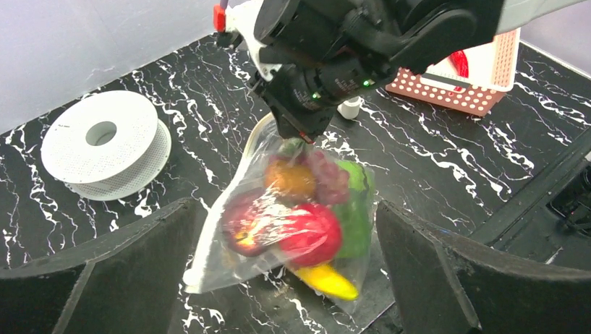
distance from camera to the surface at <236, 277>?
(A) 25.8in (B) 7.0in (C) 13.5in (D) 3.7in
Answer:
C
depth of the bag at <226, 230>
(A) 6.6in (B) 13.5in
Answer:
B
Need to know how much deeper the surface at <579, 253> is than the food at <314, 234>.
(A) 4.6in (B) 3.1in (C) 6.9in
Answer:
A
